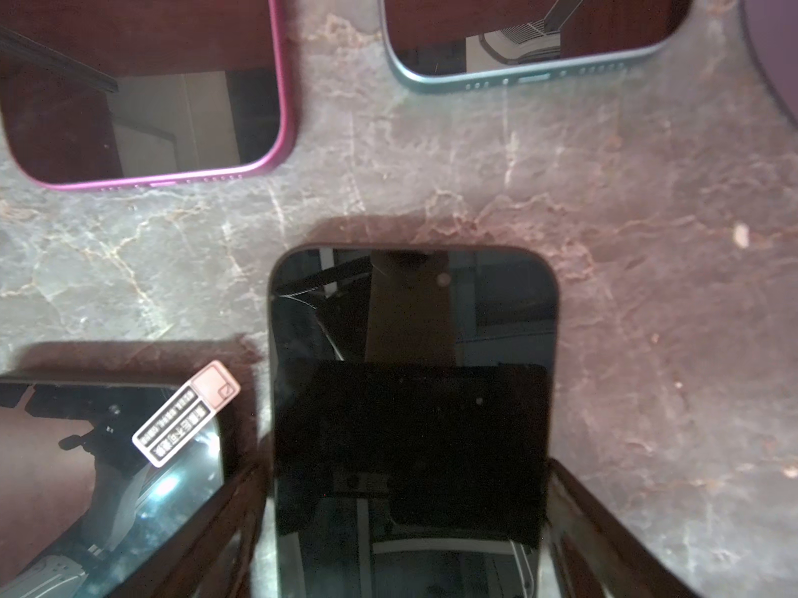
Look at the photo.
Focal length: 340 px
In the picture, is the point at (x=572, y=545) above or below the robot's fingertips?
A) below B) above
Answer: A
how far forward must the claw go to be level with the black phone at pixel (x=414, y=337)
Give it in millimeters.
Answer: 9mm
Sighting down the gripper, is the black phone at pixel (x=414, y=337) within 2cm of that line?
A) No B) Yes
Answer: A
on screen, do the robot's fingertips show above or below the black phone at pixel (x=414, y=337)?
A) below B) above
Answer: A
